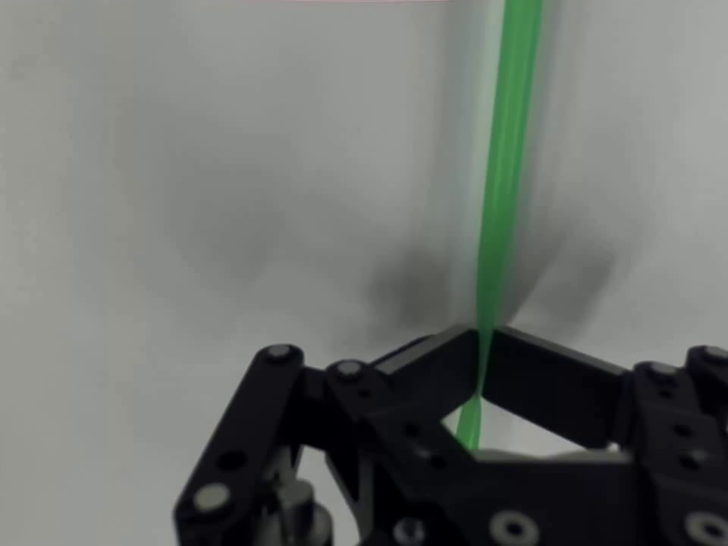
For my depth test, please say which of pixel (608,324) and pixel (259,26) is the farther object.
Pixel (608,324)

For my depth test, please say which of pixel (252,100) and pixel (280,274) is the farther object.
Pixel (280,274)

Depth of the straw seen at (506,151) from the viewer, in inches?
5.3 inches

Determine whether the tabletop seen at (119,189) is positioned at a distance of less than 4 inches from the camera.
Nope

Give me the depth of pixel (65,237). I need it in inches.
5.9 inches

what depth is pixel (197,98) at
I need it in inches.
5.1 inches

Does pixel (492,130) fall at a range of less than 10 inches from the camera?
Yep

What distance is there between the straw seen at (506,151) and the tabletop seen at (119,189), in inches?
4.1 inches

